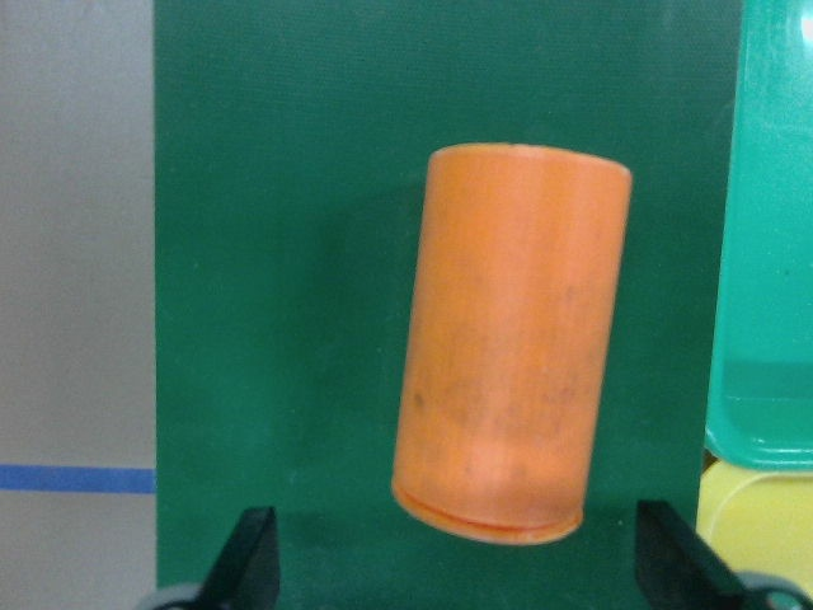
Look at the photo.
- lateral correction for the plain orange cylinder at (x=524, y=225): right
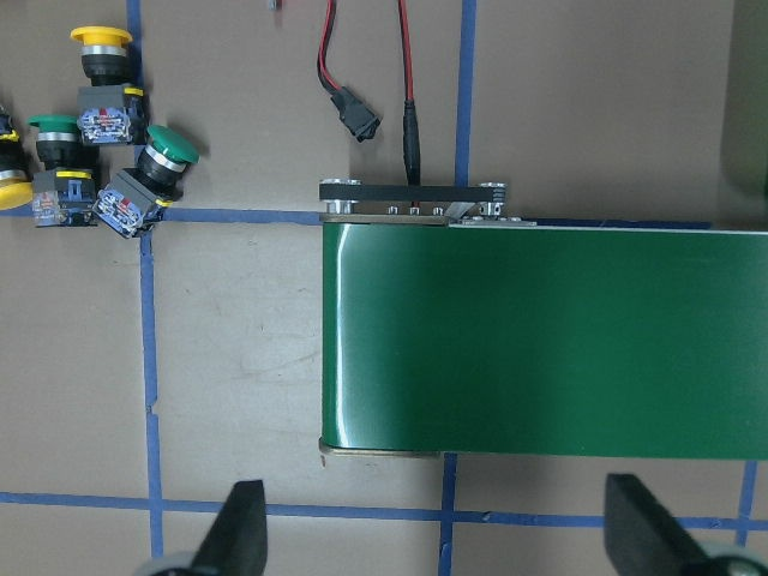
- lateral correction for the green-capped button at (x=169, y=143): left
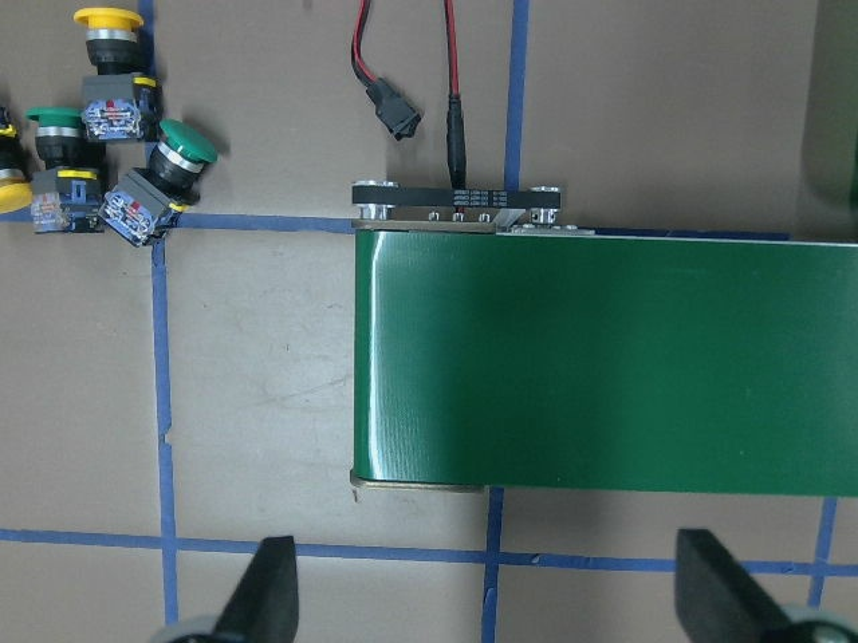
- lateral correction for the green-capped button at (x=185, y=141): left
